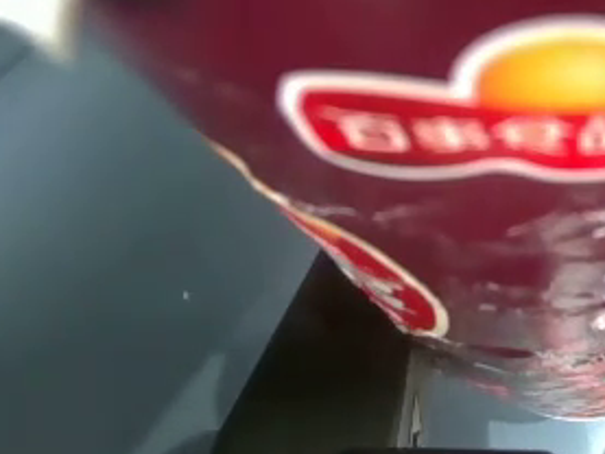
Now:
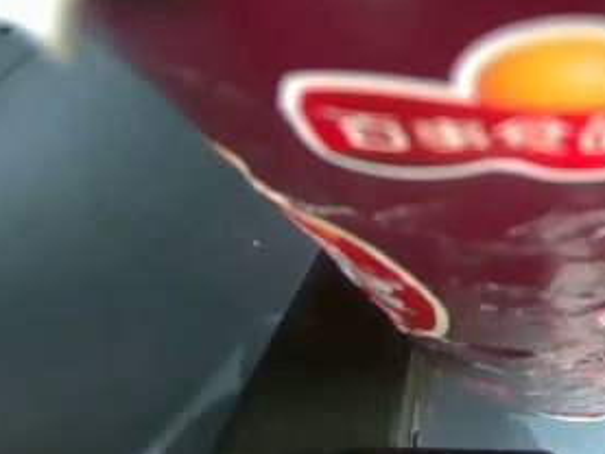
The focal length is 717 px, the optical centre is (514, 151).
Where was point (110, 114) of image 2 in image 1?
[31, 169]
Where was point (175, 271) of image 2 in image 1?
[106, 324]
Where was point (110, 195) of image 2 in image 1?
[34, 252]
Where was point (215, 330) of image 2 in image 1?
[149, 380]
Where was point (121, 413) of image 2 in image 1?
out of view
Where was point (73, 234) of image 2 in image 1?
out of view
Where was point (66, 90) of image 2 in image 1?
out of view
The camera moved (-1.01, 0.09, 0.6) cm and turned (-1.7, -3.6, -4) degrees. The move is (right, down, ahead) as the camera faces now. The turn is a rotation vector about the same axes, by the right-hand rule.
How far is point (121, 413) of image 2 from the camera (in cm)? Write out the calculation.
In image 1: out of view, so can't triangulate
Depth by eye ≈ 20.9 cm
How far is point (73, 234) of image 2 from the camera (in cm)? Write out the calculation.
In image 1: out of view, so can't triangulate
Depth by eye ≈ 23.8 cm
